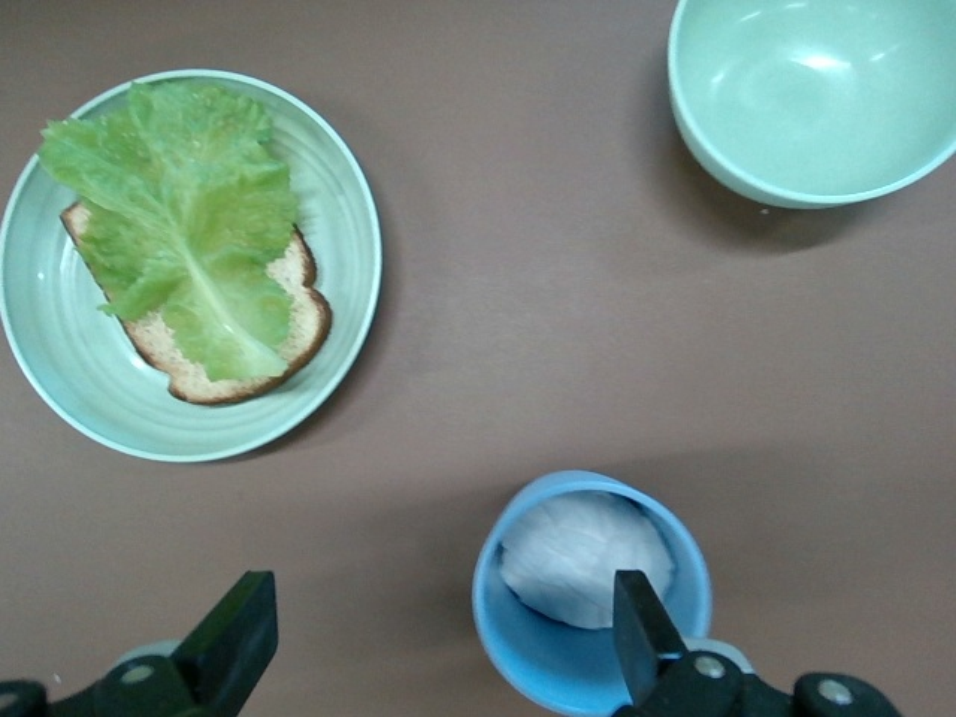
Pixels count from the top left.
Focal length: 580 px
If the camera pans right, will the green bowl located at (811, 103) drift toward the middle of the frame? yes
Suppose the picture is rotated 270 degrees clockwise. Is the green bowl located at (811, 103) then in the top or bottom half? top
